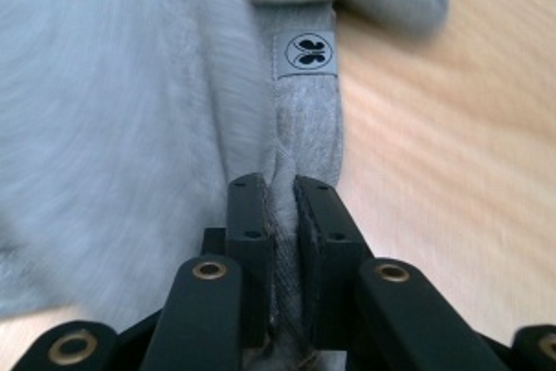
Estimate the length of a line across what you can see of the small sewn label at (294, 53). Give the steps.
Real size ≈ 2.0 cm
Edges: (273, 55), (334, 52)
Size in the image = √((334 - 273)² + (55 - 52)²) = 61 px
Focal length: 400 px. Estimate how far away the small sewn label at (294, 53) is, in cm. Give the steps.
Depth = focal length · real size / size in the image = 400 · 2.0 / 61 = 13.1 cm
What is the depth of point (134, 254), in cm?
9.6
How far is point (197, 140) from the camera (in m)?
0.108
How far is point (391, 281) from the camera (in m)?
0.067
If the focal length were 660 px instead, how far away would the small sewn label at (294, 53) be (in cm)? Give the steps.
Depth = focal length · real size / size in the image = 660 · 2.0 / 61 = 21.6 cm
